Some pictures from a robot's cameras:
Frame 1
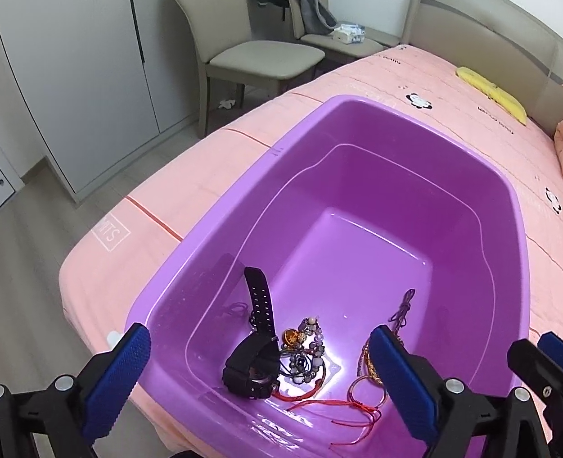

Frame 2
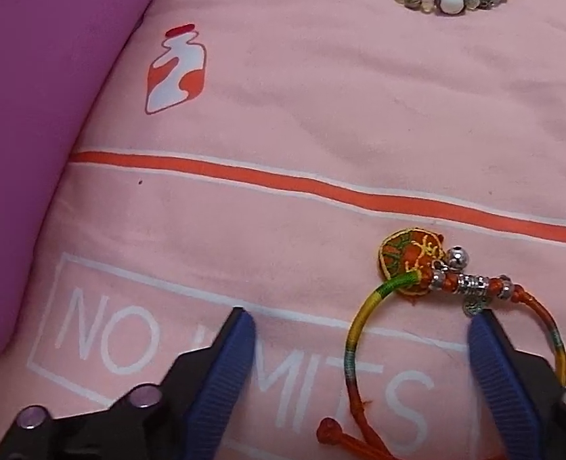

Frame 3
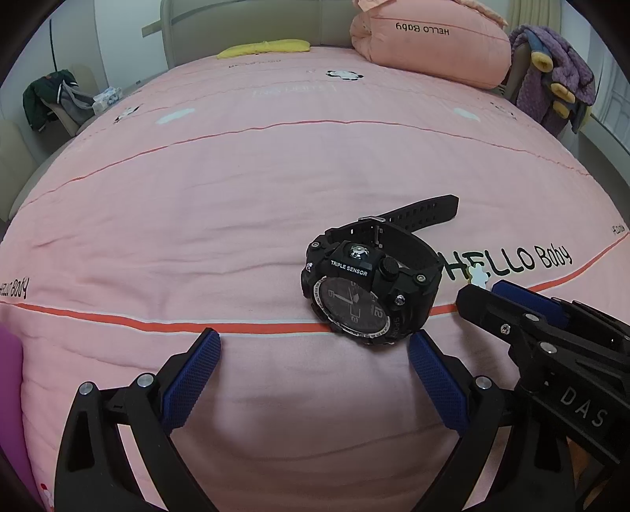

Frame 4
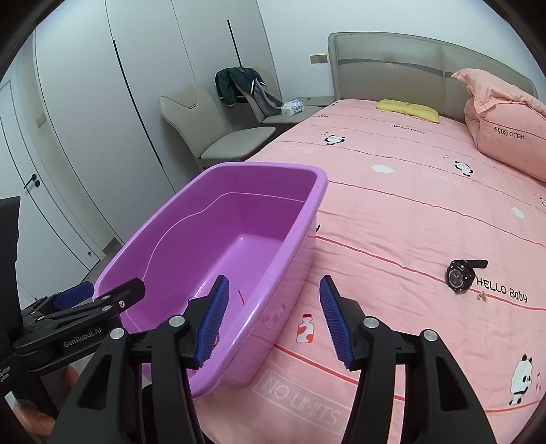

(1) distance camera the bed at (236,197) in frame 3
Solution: about 7.0 inches
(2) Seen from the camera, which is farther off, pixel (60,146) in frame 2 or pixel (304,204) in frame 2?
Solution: pixel (60,146) in frame 2
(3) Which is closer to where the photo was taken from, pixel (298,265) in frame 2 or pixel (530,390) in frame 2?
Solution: pixel (530,390) in frame 2
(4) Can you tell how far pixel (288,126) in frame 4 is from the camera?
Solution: about 51.1 inches
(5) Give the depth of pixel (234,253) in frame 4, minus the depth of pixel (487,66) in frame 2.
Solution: 13.2 inches
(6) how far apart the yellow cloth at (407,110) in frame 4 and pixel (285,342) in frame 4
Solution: about 60.8 inches
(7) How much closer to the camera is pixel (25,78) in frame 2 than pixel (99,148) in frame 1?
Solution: 34.1 inches
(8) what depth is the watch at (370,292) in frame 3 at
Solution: about 3.5 inches
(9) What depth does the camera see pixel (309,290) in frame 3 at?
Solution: about 4.5 inches
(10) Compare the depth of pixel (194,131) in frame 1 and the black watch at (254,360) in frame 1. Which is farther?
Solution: pixel (194,131) in frame 1
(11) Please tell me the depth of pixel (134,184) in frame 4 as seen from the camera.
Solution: about 42.8 inches
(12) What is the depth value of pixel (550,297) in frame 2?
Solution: about 4.1 inches
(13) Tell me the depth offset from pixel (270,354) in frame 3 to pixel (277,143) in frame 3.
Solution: about 4.6 inches
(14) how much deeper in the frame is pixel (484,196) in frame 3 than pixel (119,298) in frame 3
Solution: about 2.7 inches
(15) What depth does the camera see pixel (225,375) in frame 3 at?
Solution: about 4.1 inches
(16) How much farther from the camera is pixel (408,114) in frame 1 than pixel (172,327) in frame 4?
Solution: 24.1 inches
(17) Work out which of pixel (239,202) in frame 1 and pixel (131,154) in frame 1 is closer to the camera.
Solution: pixel (239,202) in frame 1
